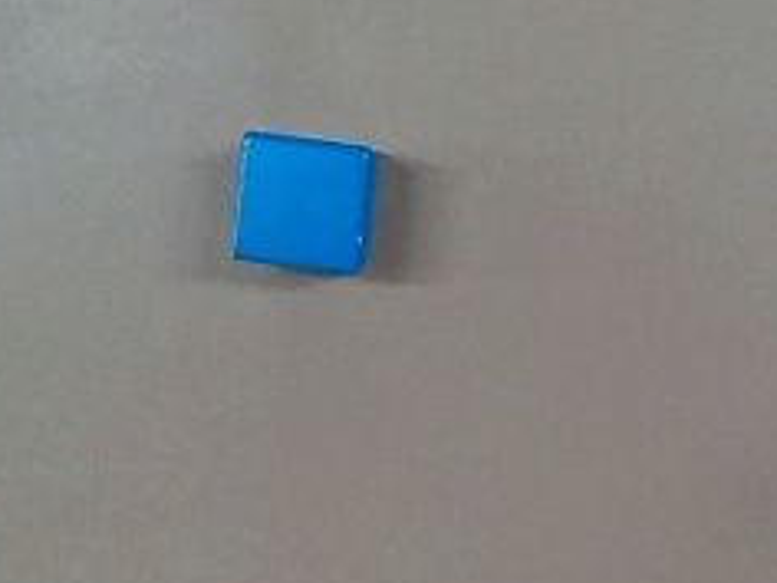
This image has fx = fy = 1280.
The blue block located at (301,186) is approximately 5.2 centimetres in width.
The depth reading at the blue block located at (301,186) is 49.7 centimetres.
